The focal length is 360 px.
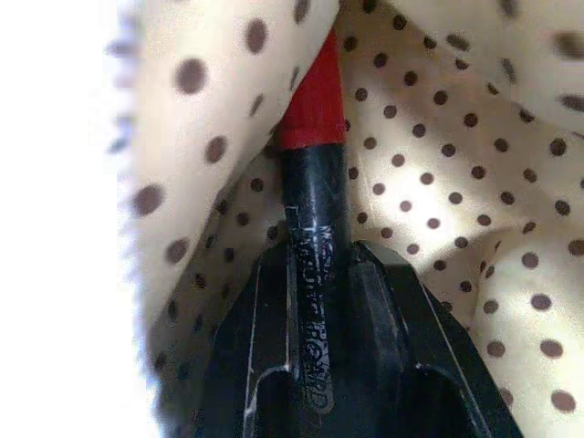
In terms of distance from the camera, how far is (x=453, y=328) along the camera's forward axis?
6.5cm

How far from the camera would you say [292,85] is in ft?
0.255

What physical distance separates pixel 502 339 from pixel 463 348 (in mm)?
34

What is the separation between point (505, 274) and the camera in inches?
3.56

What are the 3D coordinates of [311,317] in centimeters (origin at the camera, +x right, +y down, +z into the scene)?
(0.6, 2.4, 8.6)

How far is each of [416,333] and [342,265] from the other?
2.7 cm

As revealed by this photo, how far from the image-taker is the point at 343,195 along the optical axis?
0.086m

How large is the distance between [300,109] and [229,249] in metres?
0.042

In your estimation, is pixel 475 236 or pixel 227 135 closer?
pixel 227 135

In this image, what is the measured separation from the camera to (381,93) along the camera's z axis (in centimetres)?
9.5

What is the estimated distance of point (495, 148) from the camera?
94 mm

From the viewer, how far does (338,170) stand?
0.084 metres

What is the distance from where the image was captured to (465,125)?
9.5 centimetres

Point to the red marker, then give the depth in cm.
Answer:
(312, 101), 8.1 cm

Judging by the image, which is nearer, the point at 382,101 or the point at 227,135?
the point at 227,135

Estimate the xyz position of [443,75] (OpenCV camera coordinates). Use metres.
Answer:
(0.040, -0.037, 0.092)

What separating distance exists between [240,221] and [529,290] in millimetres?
75
